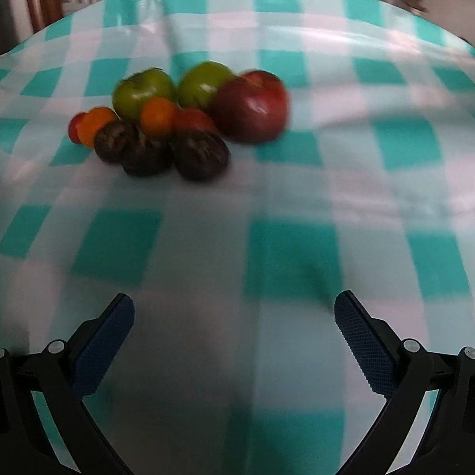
The span of the big dark-red wrinkled round fruit at column 200, row 153 from edge to edge is 4 centimeters.
Going straight from the small red fruit at column 77, row 117 to the orange at column 99, row 116 covers 5 centimeters.
The real-world distance between the apple at column 248, row 108 and the big dark-red wrinkled round fruit at column 200, row 153 is approximately 5 centimeters.
